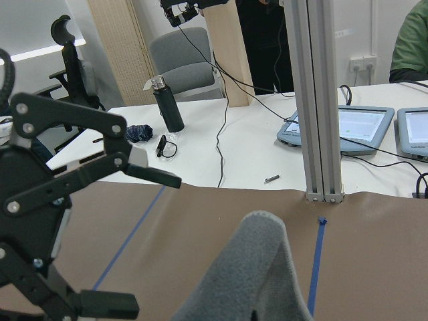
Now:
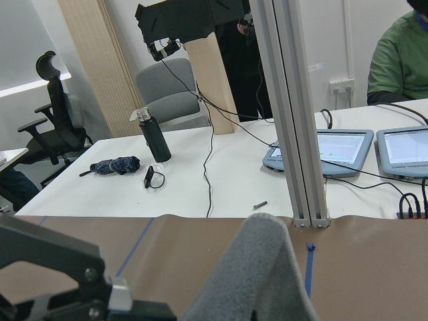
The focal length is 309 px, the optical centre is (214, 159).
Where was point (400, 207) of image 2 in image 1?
[417, 187]
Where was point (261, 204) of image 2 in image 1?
[273, 178]
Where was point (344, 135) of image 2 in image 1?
[363, 112]
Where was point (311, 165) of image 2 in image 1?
[330, 141]
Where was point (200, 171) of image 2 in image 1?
[212, 143]
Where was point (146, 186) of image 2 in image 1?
[159, 155]
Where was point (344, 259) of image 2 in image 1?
[355, 235]
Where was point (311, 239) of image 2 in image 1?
[324, 213]
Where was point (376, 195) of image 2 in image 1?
[392, 174]
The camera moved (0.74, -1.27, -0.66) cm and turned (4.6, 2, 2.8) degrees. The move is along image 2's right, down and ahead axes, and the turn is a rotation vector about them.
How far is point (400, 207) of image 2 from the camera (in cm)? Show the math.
Match in image 1: (417, 187)
Lens distortion: small
Without the rotation = (417, 187) rotated by (-4.6, -2, -2.8) degrees = (405, 202)
Parallax in x = 405 - 400 = 5 px, too small to triangulate
Depth ≈ 62.3 cm
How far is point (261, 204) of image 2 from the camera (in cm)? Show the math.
Match in image 1: (273, 178)
Lens distortion: small
Without the rotation = (273, 178) rotated by (-4.6, -2, -2.8) degrees = (264, 200)
Parallax in y = 200 - 204 = -4 px, too small to triangulate
Depth ≈ 88.1 cm
